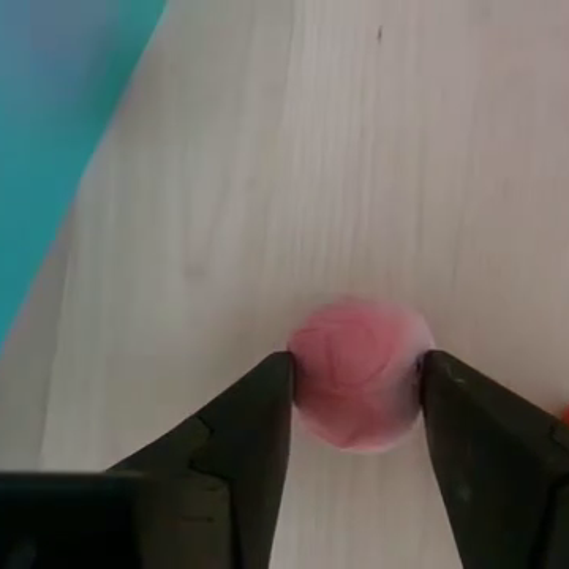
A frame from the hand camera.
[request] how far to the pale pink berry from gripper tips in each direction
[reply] 0.002 m to the left / 0.003 m up / 0.004 m back
